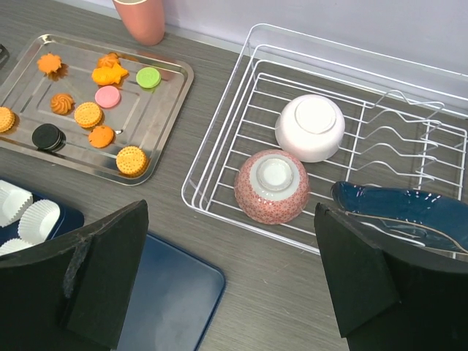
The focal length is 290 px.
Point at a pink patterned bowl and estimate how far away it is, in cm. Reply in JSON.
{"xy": [272, 190], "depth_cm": 38.7}
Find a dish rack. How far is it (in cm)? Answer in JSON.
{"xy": [377, 153], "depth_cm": 47.7}
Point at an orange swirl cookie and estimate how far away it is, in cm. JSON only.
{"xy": [62, 102], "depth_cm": 51.1}
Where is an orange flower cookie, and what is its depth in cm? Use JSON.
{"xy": [49, 62], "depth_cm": 53.8}
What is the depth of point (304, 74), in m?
0.531
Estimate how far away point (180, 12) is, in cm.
56.0
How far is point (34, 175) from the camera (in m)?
0.476
